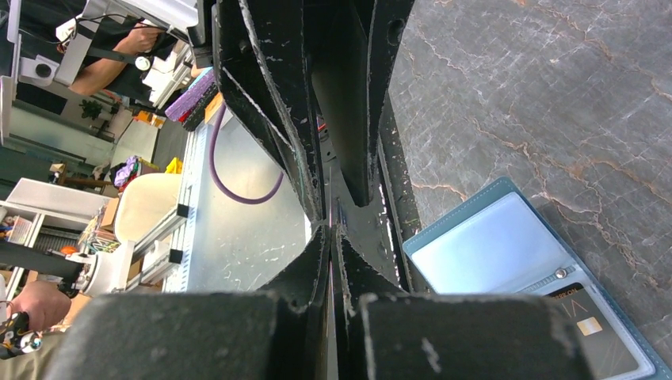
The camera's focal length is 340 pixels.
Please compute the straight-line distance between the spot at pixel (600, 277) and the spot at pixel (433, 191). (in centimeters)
15.0 centimeters.
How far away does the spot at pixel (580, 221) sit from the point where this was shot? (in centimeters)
24.3 centimeters.
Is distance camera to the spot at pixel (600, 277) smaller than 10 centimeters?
No.
